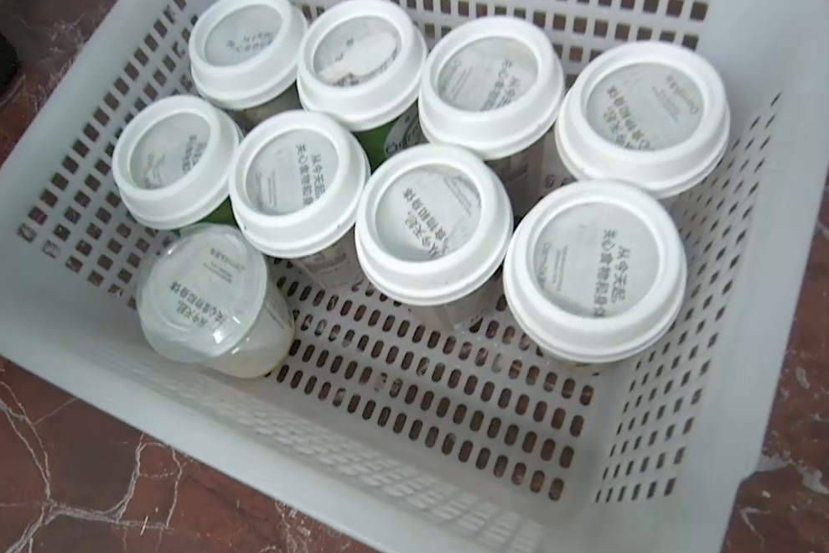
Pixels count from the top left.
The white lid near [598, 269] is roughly 3 in across.
